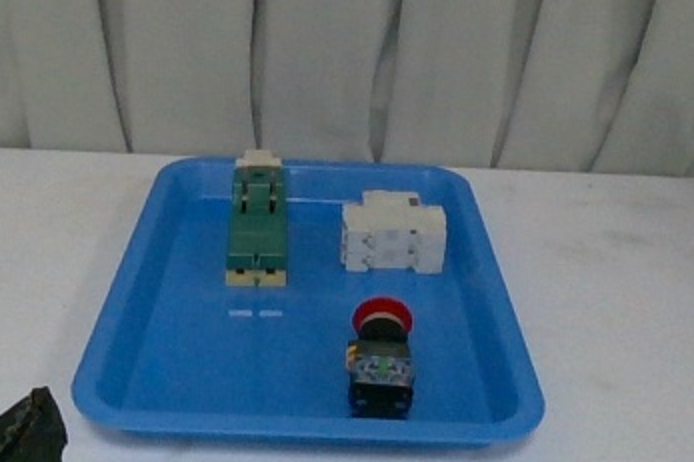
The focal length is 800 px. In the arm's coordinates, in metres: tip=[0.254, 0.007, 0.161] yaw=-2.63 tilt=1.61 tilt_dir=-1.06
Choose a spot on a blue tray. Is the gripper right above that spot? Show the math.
Blue tray: pixel (191, 357)
Going straight down, the gripper lands: below the picture
Gap right in the picture ≈ -0.069 m
Gap up in the picture ≈ 0.340 m
Picture right, in the arm's axes = (cos(yaw), sin(yaw)) = (cos(-2.63), sin(-2.63)) = (-0.872, -0.490)
Picture up, in the arm's axes = (-sin(yaw), cos(yaw)) = (0.490, -0.872)
Move = gap right × picture right + gap up × picture up = -0.069 × (-0.872, -0.490) + 0.340 × (0.490, -0.872) = (0.227, -0.263) m
Target = tip + move = (0.254, 0.007) + (0.227, -0.263) = (0.481, -0.256) m
Length of the move = √(0.227² + (-0.263)²) = 0.347 m
Lined up (within 0.02 m)? 0.347 ≥ 0.02, so no
